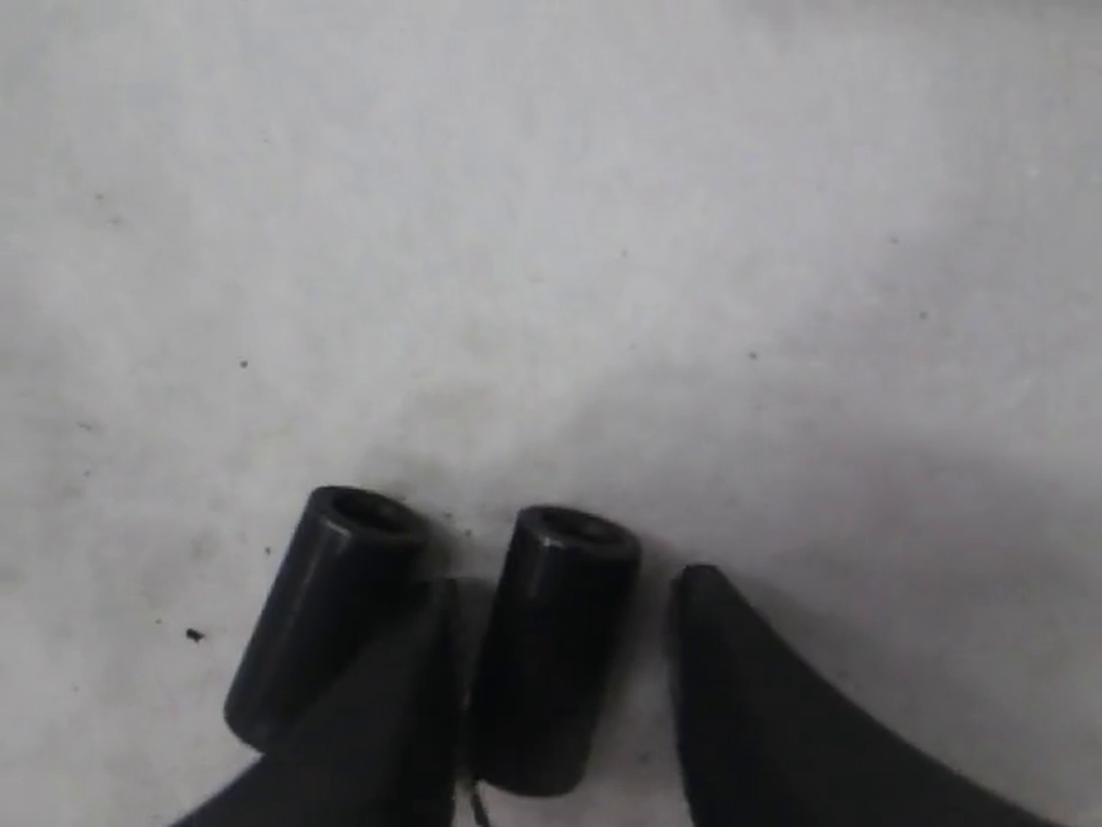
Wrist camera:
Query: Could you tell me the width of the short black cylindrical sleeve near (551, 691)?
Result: 0.7 inches.
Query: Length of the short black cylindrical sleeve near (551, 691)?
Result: 1.5 inches.
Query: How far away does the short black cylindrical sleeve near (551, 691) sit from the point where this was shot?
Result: 4.5 inches.
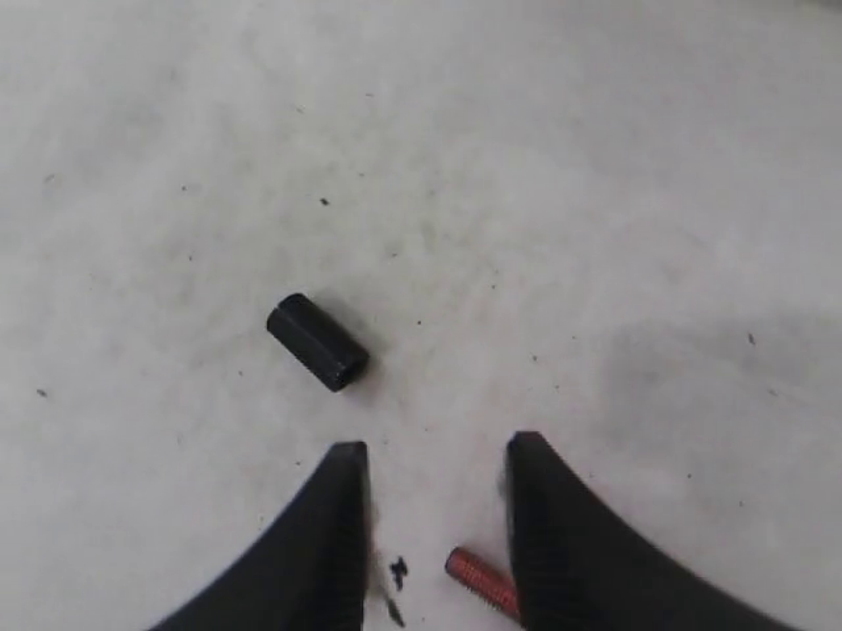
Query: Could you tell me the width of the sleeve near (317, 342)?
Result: 0.8 inches.
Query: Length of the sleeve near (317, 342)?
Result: 1.5 inches.
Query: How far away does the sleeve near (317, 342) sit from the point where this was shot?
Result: 8.9 inches.
